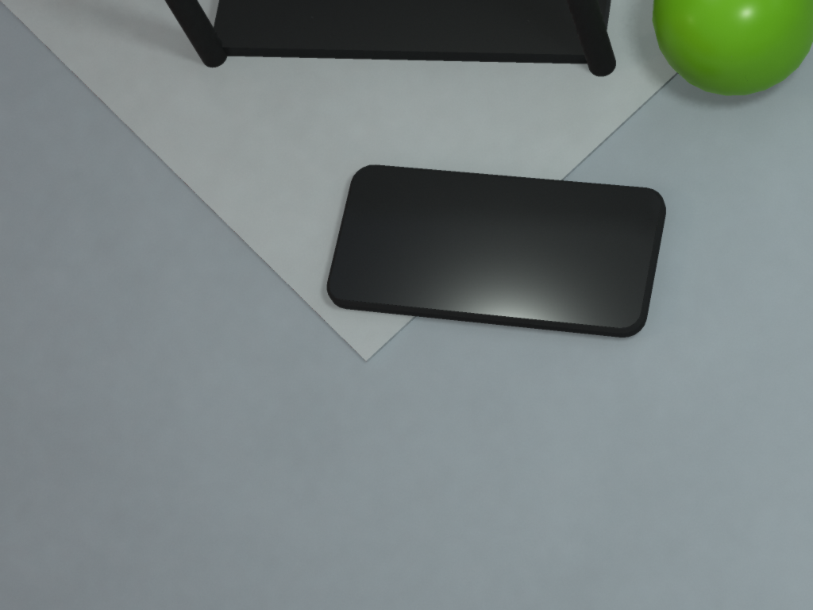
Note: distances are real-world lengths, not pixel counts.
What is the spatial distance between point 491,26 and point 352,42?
0.232 ft

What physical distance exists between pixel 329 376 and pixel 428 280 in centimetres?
6.6

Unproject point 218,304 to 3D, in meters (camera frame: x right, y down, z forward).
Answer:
(-0.092, 0.000, 1.168)

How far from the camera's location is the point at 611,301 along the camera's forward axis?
3.637 ft

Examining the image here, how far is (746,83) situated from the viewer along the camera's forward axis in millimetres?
1107

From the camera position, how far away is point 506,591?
3.524 feet

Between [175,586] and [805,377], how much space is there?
306mm

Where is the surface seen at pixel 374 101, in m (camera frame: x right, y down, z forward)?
(-0.016, -0.102, 1.192)

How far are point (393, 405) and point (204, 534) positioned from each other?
10.7 centimetres

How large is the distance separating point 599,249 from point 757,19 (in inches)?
5.10

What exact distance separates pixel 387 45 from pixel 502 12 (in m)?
0.06

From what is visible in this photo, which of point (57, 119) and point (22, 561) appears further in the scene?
point (57, 119)

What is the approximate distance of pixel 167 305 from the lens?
1.17 meters

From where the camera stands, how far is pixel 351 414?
112.7 centimetres

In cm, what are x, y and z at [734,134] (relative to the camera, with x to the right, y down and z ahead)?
(15.7, -8.1, 114.0)

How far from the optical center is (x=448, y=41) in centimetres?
118.5

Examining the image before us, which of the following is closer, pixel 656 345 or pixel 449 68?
pixel 656 345

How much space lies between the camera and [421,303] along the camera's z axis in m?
1.13

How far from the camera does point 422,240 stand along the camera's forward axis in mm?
1144

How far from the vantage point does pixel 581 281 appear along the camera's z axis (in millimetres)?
1116

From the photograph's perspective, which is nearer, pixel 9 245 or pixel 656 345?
pixel 656 345
